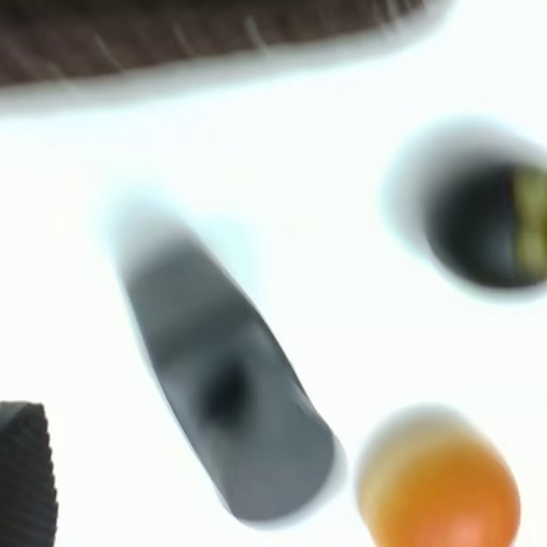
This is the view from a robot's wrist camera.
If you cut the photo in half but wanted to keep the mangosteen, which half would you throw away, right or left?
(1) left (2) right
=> 1
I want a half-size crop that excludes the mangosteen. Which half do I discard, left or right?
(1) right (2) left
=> 1
